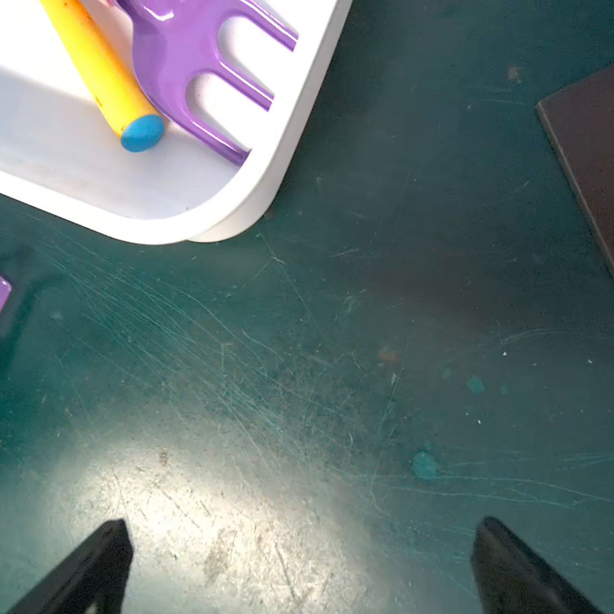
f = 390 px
To bring the purple fork at (194, 65) to the middle of the view, should the viewport pan left or right?
left
To push the purple fork at (194, 65) out of the shot without it ever being centred, should the camera turn right or left?
right
